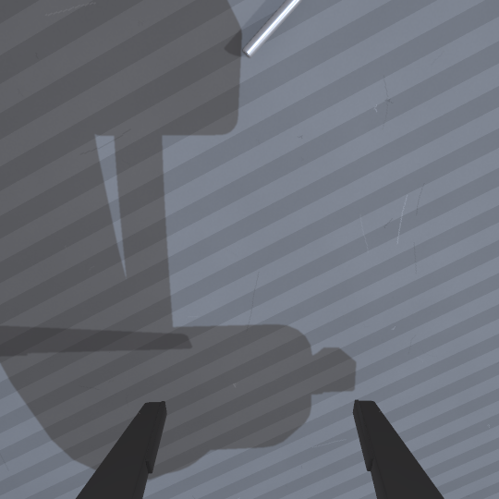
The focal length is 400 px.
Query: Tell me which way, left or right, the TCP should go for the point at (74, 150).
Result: My answer: left.
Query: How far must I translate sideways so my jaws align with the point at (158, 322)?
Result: 4.1 centimeters left to line up with the point at (158, 322).
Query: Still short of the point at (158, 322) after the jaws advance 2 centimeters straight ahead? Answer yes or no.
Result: Yes
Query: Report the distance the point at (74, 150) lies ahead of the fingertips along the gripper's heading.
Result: 4.2 centimeters.
